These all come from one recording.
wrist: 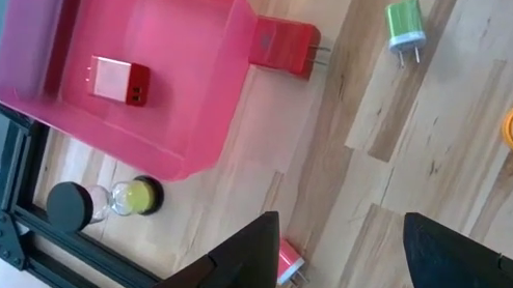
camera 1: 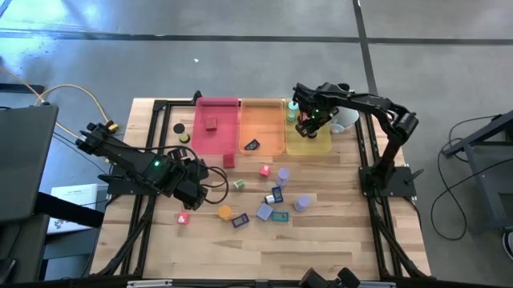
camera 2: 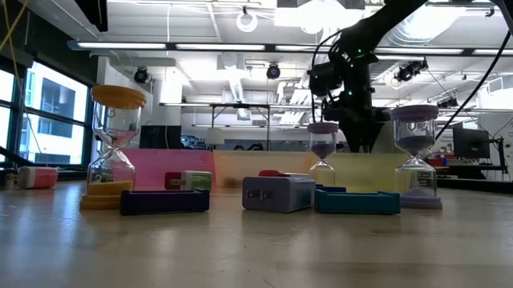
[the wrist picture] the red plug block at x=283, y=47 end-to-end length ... 72 mm
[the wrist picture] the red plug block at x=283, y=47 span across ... 45 mm
